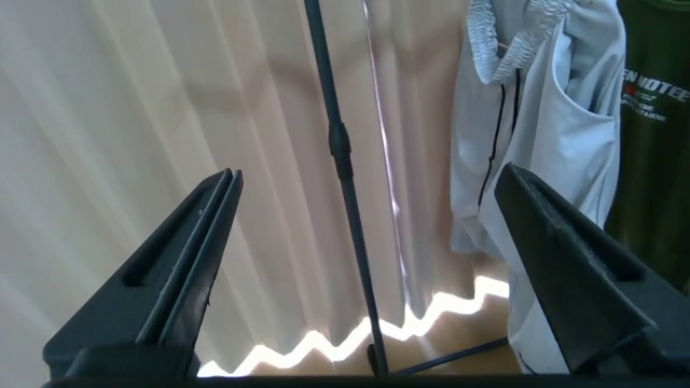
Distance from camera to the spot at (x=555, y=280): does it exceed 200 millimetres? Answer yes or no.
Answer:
no
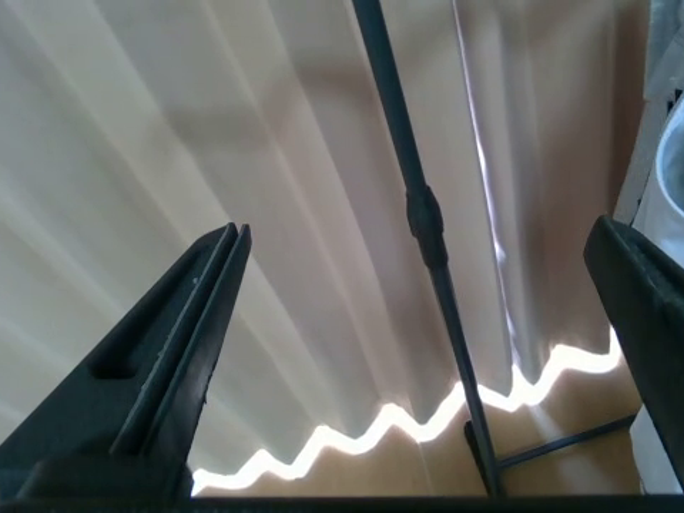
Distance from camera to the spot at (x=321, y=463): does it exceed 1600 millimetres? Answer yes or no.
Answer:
no
